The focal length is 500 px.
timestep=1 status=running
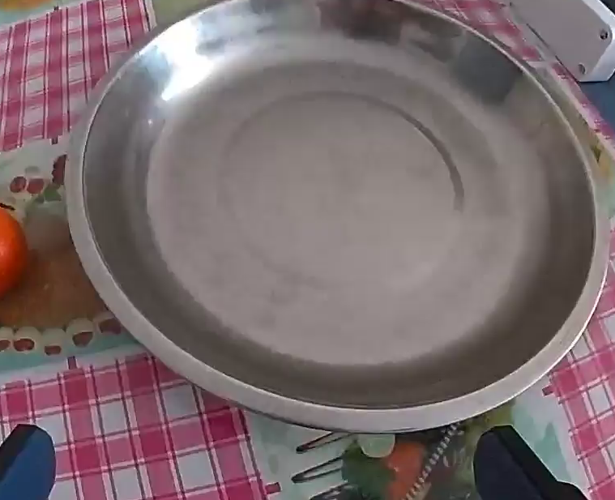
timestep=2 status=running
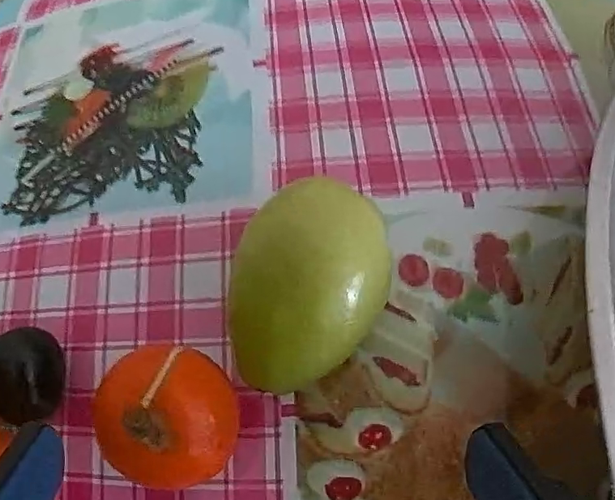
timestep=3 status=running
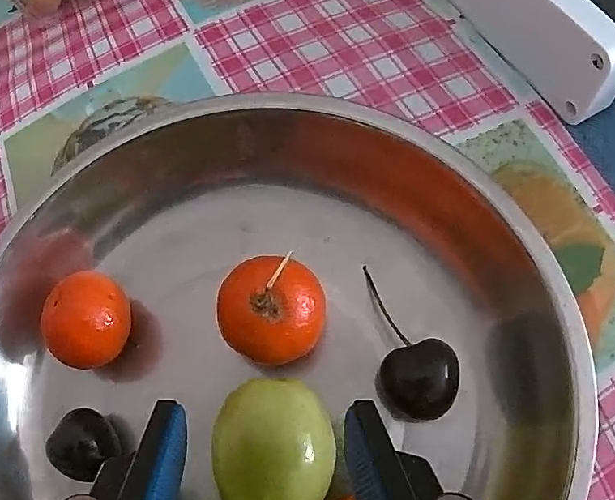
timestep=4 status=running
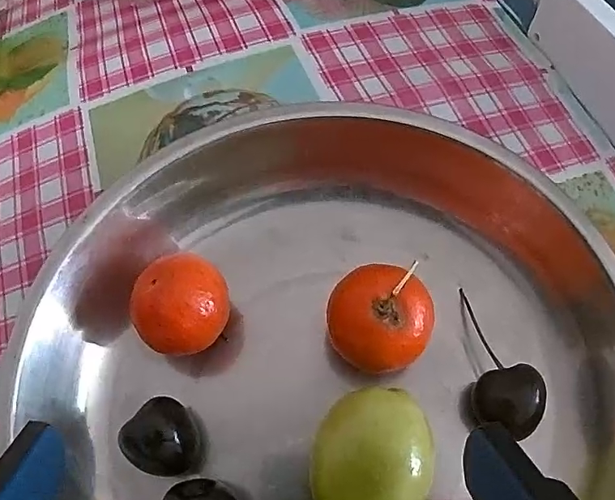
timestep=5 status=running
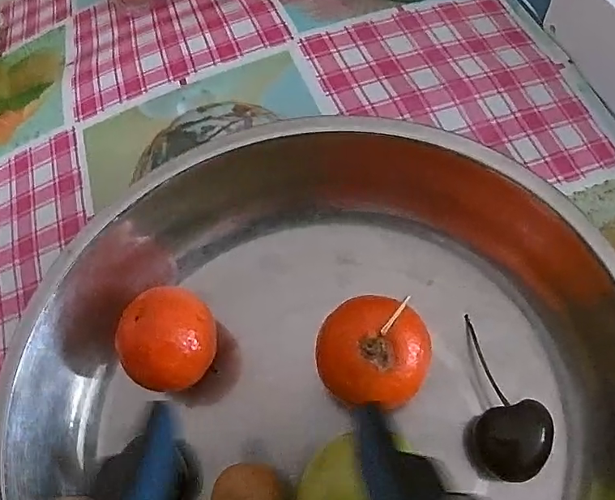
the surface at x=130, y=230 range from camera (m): 0.176
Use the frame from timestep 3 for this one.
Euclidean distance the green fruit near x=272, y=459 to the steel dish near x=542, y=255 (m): 0.109
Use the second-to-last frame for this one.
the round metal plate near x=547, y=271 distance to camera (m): 0.181
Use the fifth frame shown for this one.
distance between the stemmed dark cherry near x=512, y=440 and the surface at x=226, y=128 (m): 0.177
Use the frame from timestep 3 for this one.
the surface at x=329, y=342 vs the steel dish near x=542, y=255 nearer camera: steel dish near x=542, y=255
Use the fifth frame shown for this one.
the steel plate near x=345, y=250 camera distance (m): 0.191
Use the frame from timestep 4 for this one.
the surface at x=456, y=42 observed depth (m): 0.257
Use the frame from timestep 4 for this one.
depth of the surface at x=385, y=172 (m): 0.203
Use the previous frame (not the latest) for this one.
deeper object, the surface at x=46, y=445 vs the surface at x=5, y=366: surface at x=5, y=366
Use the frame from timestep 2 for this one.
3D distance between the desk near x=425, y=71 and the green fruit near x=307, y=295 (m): 0.109
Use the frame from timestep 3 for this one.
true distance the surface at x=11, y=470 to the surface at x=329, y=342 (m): 0.137
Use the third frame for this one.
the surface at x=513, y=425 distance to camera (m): 0.156
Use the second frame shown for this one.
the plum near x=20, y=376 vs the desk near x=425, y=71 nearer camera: plum
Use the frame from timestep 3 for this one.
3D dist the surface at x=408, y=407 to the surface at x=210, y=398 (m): 0.072
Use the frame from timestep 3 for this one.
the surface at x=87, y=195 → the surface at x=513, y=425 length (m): 0.185
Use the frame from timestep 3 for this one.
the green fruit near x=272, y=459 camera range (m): 0.135
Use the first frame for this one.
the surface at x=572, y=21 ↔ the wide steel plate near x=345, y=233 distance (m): 0.231
